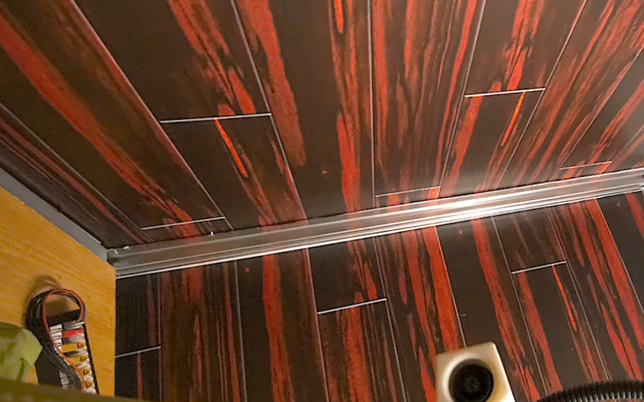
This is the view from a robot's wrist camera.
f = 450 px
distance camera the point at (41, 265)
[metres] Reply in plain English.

The distance from the camera to the point at (41, 265) is 0.606 metres.

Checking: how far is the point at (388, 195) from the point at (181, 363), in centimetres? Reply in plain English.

Measured in 3D, the distance from the point at (388, 195) to the point at (181, 363) is 38.7 centimetres.

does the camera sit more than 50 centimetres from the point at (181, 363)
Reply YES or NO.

YES

